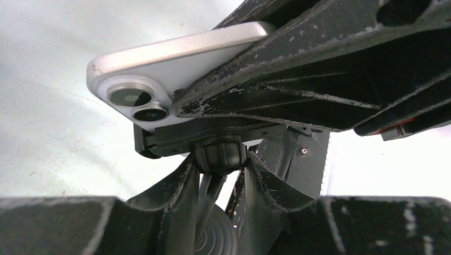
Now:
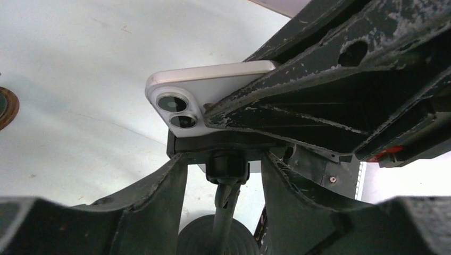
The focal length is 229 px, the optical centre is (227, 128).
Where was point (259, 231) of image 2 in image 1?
[232, 203]
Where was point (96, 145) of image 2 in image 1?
[51, 117]
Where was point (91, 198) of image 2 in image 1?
[45, 173]
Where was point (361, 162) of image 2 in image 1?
[332, 135]
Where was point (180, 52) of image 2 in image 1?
[147, 20]
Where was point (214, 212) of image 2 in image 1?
hidden
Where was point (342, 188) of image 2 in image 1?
[313, 160]
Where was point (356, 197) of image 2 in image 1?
[325, 168]
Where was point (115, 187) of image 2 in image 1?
[74, 161]
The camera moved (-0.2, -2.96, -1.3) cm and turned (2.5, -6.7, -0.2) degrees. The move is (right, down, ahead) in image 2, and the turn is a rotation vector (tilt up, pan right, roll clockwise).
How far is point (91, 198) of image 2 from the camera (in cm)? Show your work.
Same point in image 1: (45, 173)
Lens distortion: small
With the camera's turn undone = (45, 173) rotated by (-2.5, 6.7, 0.2) degrees = (84, 179)
Disparity in y = 179 - 198 = -19 px
Pixels from centre = 179 - 128 = 51 px
Depth = (focal length × move down - pixels from centre × move ahead) / disparity = (229 × (-2.96) - 51 × (-1.3)) / (-19) = (-677.84 - (-66.3)) / (-19) = -611.54 / (-19) = 32.2 cm
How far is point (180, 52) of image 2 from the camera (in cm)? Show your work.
Same point in image 1: (147, 20)
Lens distortion: small
With the camera's turn undone = (147, 20) rotated by (-2.5, 6.7, 0.2) degrees = (178, 35)
Disparity in y = 35 - 52 = -17 px
Pixels from centre = 35 - 128 = -93 px
Depth = (focal length × move down - pixels from centre × move ahead) / disparity = (229 × (-2.96) - (-93) × (-1.3)) / (-17) = (-677.84 - 120.9) / (-17) = -798.74 / (-17) = 47.0 cm
